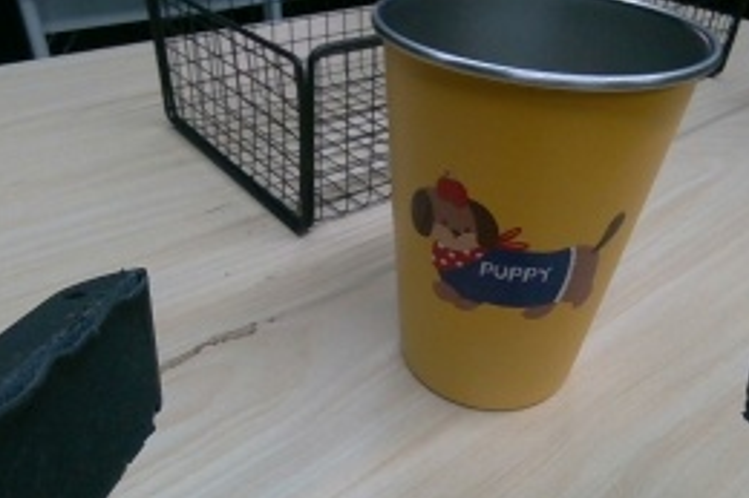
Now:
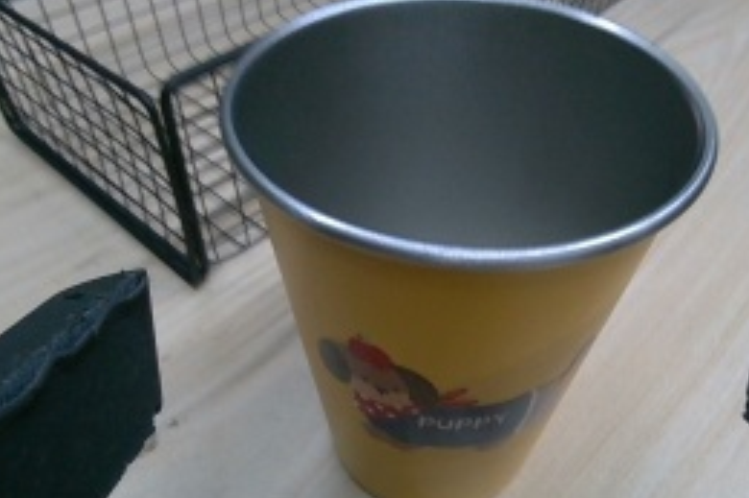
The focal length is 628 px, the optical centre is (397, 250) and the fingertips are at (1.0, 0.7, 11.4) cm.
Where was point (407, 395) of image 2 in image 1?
[475, 236]
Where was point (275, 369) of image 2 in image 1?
[358, 296]
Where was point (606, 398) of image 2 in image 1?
[641, 355]
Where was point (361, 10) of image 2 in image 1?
out of view
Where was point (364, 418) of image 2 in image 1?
[436, 276]
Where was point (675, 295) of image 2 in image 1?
[716, 292]
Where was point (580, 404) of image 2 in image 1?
[617, 355]
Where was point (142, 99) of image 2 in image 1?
[292, 59]
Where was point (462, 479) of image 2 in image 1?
[507, 363]
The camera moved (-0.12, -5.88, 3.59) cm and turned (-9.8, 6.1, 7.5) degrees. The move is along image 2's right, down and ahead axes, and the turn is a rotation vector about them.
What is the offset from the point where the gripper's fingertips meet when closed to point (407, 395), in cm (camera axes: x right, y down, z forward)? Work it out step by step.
Same point in image 1: (475, 236)
Lens distortion: small
With the camera's turn undone = (475, 236) rotated by (9.8, -6.1, -7.5) degrees = (399, 122)
Disparity in y = 122 − 395 = -273 px
Pixels from centre = 122 − 250 = -128 px
Depth = (focal length × move down − pixels from centre × move ahead) ÷ disparity = (628 × (-5.88) − (-128) × 3.59) ÷ (-273) = (-3692.64 − (-459.52)) ÷ (-273) = -3233.12 ÷ (-273) = 11.8 cm
Right of the camera = (x − centre x) × depth ÷ focal length = (407 − 397) × 11.8 ÷ 628 = 0.2 cm
Down from the camera = (y − centre y) × depth ÷ focal length = (395 − 250) × 11.8 ÷ 628 = 2.7 cm
From the fingertips = (right, down, depth) − fingertips = (0.2, 2.7, 11.8) − (1.0, 0.7, 11.4) = (-0.8, 2.0, 0.4) cm
Would the fingertips close on that exact spot? no
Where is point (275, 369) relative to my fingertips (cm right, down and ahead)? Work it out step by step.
Same point in image 1: (358, 296)
Lens distortion: small
With the camera's turn undone = (358, 296) rotated by (9.8, -6.1, -7.5) degrees = (289, 198)
Disparity in y = 198 − 369 = -171 px
Pixels from centre = 198 − 250 = -52 px
Depth = (focal length × move down − pixels from centre × move ahead) ÷ disparity = (628 × (-5.88) − (-52) × 3.59) ÷ (-171) = (-3692.64 − (-186.68)) ÷ (-171) = -3505.96 ÷ (-171) = 20.5 cm
Right of the camera = (x − centre x) × depth ÷ focal length = (275 − 397) × 20.5 ÷ 628 = -4.0 cm
Down from the camera = (y − centre y) × depth ÷ focal length = (369 − 250) × 20.5 ÷ 628 = 3.9 cm
From the fingertips = (right, down, depth) − fingertips = (-4.0, 3.9, 20.5) − (1.0, 0.7, 11.4) = (-5.0, 3.2, 9.1) cm
Would the fingertips close on that exact spot? no
